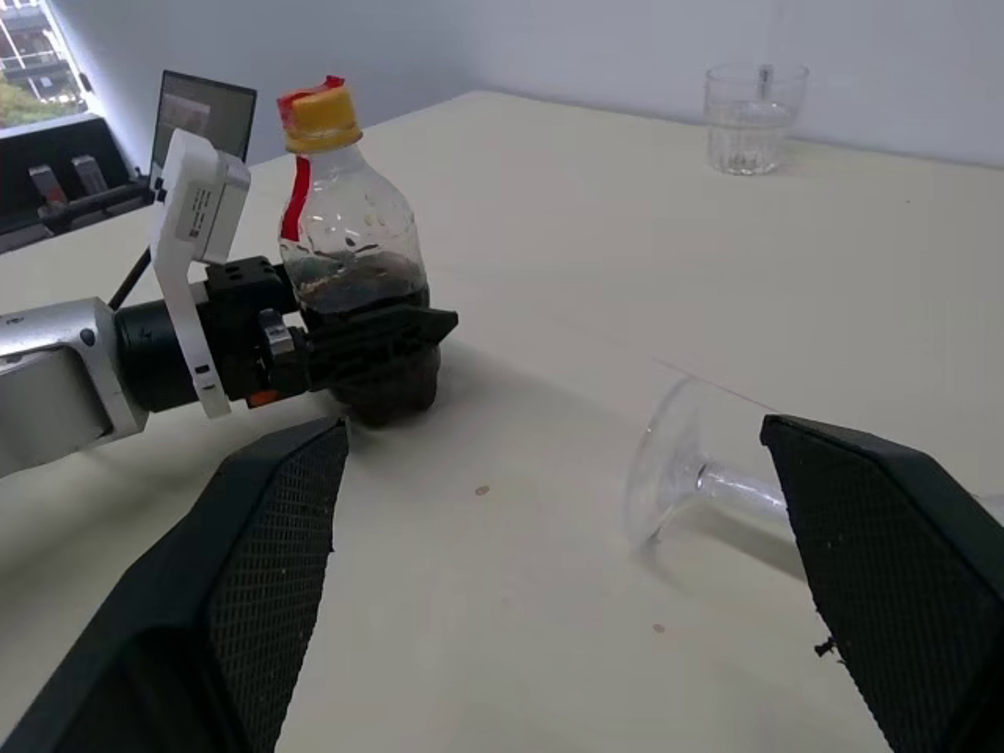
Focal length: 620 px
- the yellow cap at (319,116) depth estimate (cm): 25
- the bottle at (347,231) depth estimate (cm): 27
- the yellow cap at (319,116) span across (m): 0.03
